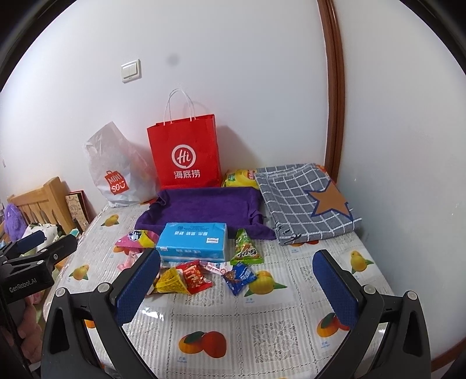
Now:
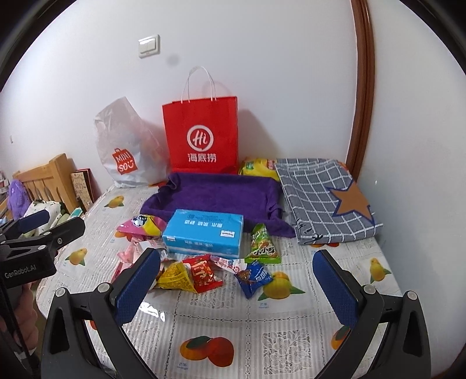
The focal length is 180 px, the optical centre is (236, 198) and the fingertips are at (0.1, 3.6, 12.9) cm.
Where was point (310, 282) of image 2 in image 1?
[291, 277]
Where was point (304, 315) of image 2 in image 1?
[288, 307]
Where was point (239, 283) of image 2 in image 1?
[226, 282]
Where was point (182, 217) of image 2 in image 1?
[172, 229]
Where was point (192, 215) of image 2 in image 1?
[180, 227]
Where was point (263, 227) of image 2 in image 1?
[243, 231]
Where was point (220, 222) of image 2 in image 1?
[206, 231]
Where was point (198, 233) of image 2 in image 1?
[187, 241]
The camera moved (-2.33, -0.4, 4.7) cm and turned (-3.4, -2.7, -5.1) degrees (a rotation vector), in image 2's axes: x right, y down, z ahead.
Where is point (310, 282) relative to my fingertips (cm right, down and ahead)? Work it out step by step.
Same point in image 1: (291, 277)
Lens distortion: too large to triangulate
Depth ~ 30.1 cm
Right of the camera ~ 14.2 cm
Down from the camera ~ 16.2 cm
Offset = (right, down, depth) - fingertips = (14.2, 16.2, 30.1) - (0.1, 3.6, 12.9) = (14.1, 12.6, 17.2) cm
Between the fingers? no
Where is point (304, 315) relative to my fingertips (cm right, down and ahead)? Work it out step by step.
Same point in image 1: (288, 307)
Lens distortion: too large to triangulate
Depth ~ 24.3 cm
Right of the camera ~ 11.6 cm
Down from the camera ~ 20.0 cm
Offset = (right, down, depth) - fingertips = (11.6, 20.0, 24.3) - (0.1, 3.6, 12.9) = (11.5, 16.4, 11.4) cm
Between the fingers? no
